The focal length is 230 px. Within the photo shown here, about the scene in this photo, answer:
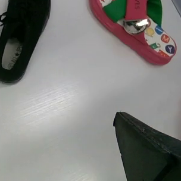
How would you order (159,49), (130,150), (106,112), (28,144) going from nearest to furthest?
(130,150)
(28,144)
(106,112)
(159,49)

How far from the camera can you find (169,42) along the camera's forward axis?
1.901ft

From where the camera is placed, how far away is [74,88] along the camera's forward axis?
49.9 centimetres

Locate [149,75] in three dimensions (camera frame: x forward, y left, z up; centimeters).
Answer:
(58.1, -14.0, 3.6)

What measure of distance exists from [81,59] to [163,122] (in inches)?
9.46

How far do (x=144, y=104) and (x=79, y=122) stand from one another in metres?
0.166

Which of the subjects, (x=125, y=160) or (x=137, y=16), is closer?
(x=125, y=160)

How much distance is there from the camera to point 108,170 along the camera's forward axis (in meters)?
0.484

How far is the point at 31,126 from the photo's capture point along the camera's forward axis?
44.5 cm

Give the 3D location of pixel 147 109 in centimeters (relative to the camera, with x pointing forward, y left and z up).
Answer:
(55.6, -13.0, -4.3)

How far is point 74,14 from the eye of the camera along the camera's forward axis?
542 millimetres

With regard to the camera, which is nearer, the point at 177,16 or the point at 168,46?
the point at 168,46

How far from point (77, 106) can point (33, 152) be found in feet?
0.429

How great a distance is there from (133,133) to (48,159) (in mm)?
360

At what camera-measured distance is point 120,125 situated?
140mm

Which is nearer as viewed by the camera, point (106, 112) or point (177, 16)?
point (106, 112)

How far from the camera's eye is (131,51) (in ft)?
1.895

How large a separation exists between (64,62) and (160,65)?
237 millimetres

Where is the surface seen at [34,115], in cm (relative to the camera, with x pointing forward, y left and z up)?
(45.2, 11.1, -4.9)

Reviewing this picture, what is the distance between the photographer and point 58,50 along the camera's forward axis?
0.505 m

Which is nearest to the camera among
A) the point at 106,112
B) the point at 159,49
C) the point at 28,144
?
the point at 28,144

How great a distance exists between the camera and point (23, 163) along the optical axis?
0.422 m

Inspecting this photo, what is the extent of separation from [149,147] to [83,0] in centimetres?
52.3
